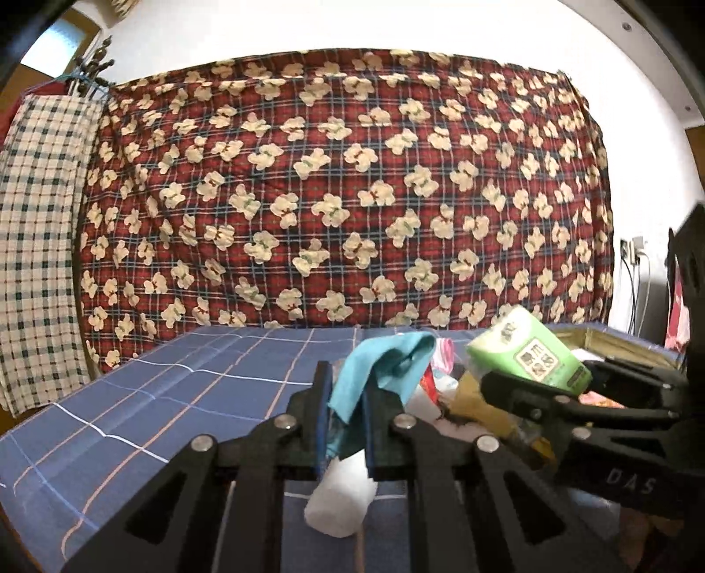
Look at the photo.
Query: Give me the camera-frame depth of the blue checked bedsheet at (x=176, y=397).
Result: approx. 25.3 cm
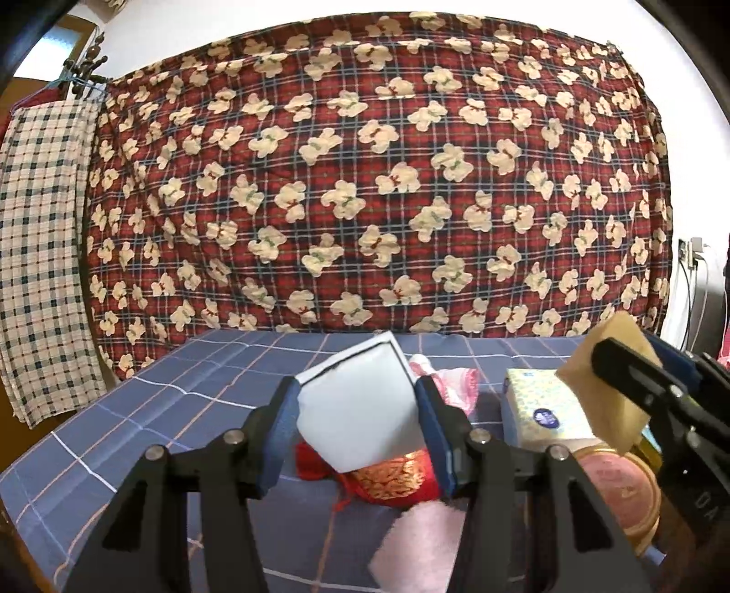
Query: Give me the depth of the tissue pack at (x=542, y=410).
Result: approx. 19.1 cm
